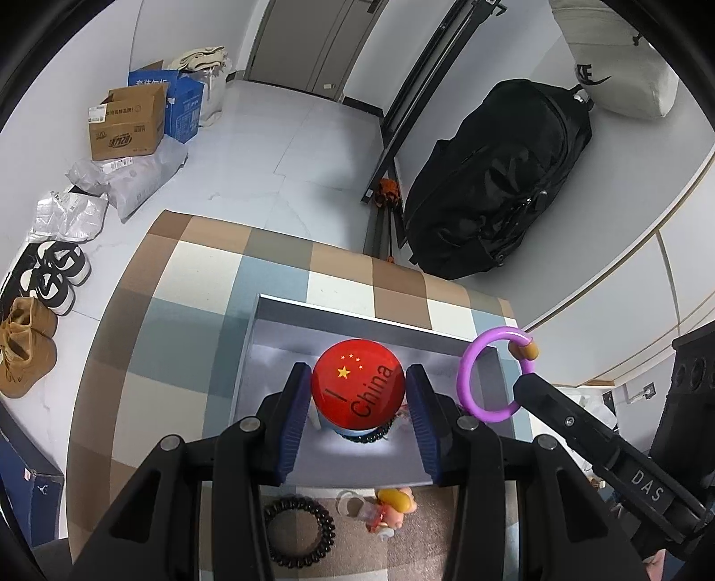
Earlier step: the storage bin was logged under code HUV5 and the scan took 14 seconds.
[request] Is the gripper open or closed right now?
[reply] It is closed around a round red badge.
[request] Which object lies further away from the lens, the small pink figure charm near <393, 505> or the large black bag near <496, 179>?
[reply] The large black bag
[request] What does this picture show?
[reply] It shows a black gripper holding a round red badge above an open grey box on a checked tablecloth, in a room with a pale tiled floor.
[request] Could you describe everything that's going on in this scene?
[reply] A black gripper holds a round red badge with yellow stars and the word China over a grey open box on a checked tablecloth. A purple ring hangs on the black arm at the right, and a black beaded loop and a small figurine keychain lie in front of the box. Behind the table are a pale tiled floor with shoes, boxes and plastic bags, a large black backpack and a grey door.
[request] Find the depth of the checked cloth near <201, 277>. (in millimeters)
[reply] 200 millimetres
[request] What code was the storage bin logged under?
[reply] HUV5
